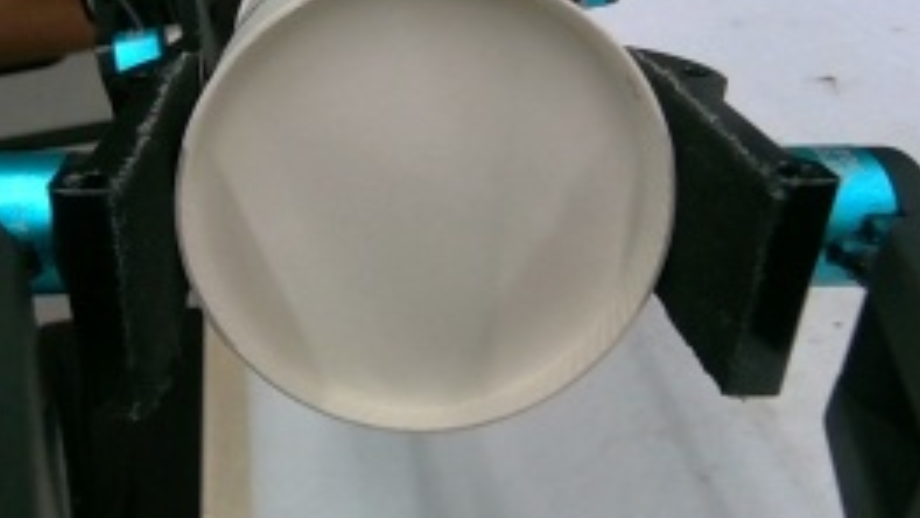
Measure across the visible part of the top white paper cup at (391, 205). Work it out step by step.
True span ≈ 5.4 cm
Endpoints: (255, 365), (567, 1)
Span in the image = √((567 - 255)² + (365 - 1)²) = 479 px
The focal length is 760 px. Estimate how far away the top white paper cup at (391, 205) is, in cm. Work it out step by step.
Depth = focal length × true span / span in the image = 760 × 5.4 / 479 = 8.6 cm
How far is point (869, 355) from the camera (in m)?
0.072
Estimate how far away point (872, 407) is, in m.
0.071
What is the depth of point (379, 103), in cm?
7.9
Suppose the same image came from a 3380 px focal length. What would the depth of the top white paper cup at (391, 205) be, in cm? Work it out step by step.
Depth = focal length × true span / span in the image = 3380 × 5.4 / 479 = 38.1 cm
